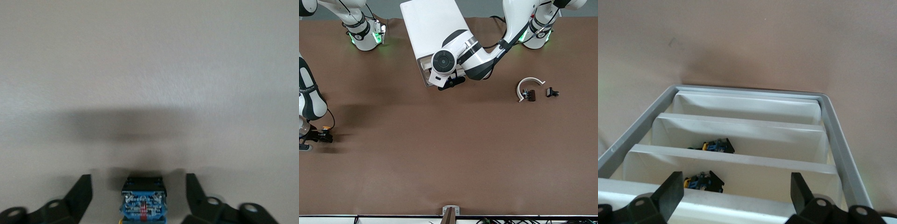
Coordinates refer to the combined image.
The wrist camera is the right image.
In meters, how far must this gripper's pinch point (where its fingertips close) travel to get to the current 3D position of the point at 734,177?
0.067

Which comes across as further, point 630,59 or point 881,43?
point 630,59

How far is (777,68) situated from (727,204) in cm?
22.0

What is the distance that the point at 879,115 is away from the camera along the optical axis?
1.049ft

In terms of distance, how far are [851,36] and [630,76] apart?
39.4cm

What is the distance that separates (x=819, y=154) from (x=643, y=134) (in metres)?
0.251

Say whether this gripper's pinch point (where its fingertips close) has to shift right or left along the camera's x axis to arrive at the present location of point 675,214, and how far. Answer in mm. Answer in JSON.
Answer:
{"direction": "left", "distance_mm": 57}

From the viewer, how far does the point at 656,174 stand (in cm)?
25.0

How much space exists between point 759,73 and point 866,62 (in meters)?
0.163

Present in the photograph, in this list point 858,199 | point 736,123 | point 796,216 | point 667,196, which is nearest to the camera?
point 796,216

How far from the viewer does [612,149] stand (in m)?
0.212

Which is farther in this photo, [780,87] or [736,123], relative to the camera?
[780,87]

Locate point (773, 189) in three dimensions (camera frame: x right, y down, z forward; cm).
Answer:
(3.1, 9.6, 22.8)

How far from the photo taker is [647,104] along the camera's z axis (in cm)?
39.3

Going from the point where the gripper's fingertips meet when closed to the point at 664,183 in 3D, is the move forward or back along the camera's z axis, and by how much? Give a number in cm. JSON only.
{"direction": "back", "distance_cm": 3.7}

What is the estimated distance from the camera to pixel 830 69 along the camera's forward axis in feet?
0.930

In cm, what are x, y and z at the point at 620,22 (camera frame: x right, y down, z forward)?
(-20.9, -14.9, 29.1)

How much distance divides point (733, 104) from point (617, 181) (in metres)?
0.198

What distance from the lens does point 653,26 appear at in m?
0.287

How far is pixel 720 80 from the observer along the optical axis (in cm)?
32.9

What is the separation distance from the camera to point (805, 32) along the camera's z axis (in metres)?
0.257

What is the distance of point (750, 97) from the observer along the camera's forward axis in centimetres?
31.3

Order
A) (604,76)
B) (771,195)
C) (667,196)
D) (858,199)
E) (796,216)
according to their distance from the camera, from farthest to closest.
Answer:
(604,76), (771,195), (858,199), (667,196), (796,216)

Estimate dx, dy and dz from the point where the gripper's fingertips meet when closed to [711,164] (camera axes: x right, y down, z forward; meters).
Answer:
(-0.035, -0.002, 0.053)

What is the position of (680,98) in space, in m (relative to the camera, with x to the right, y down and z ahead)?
(-0.124, -0.029, 0.328)

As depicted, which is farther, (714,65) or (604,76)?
(604,76)

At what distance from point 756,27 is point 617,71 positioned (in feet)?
0.944
